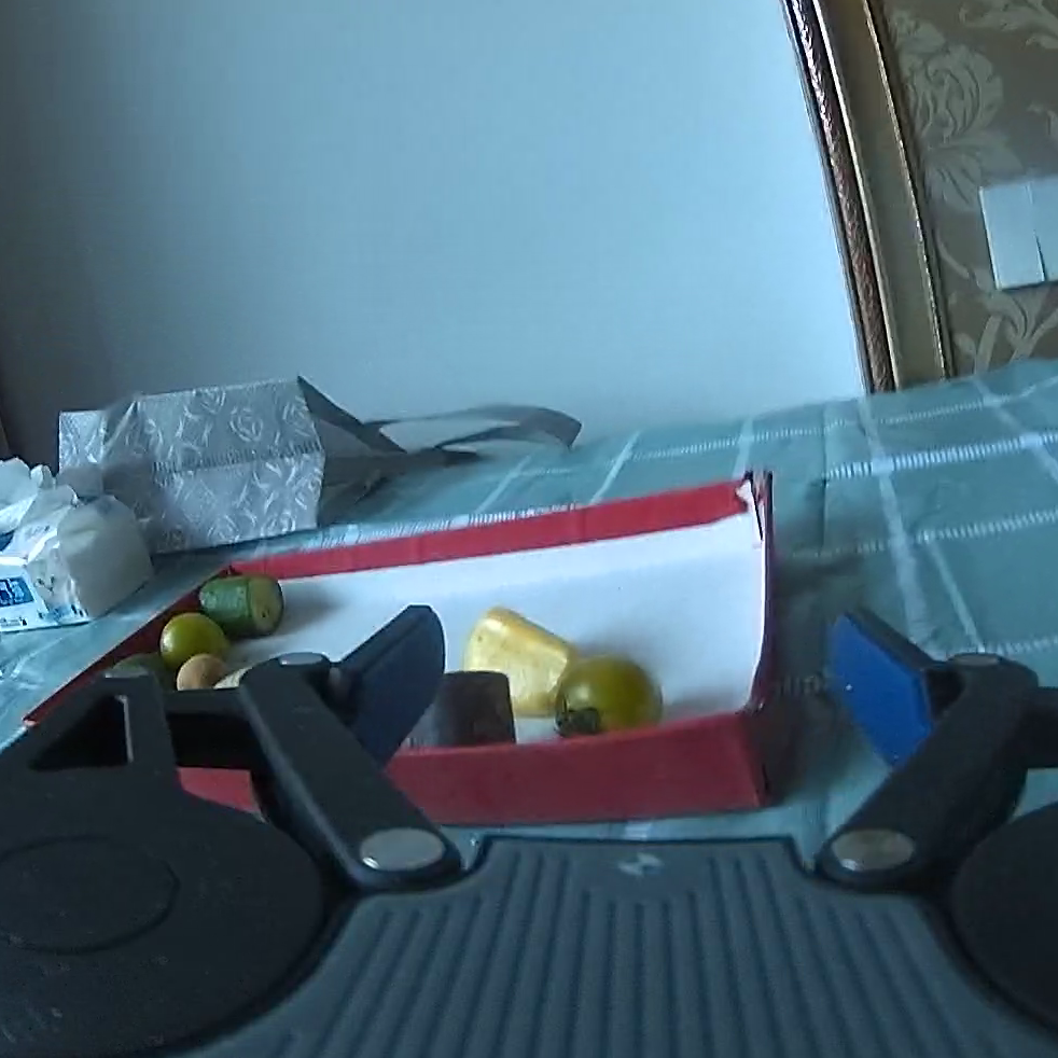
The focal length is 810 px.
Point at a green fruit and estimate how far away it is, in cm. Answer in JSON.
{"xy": [602, 693], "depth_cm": 23.6}
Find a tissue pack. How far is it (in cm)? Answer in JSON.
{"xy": [70, 562], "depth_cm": 46.6}
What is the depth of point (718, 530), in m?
0.383
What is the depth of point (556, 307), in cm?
81.6
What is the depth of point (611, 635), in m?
0.330
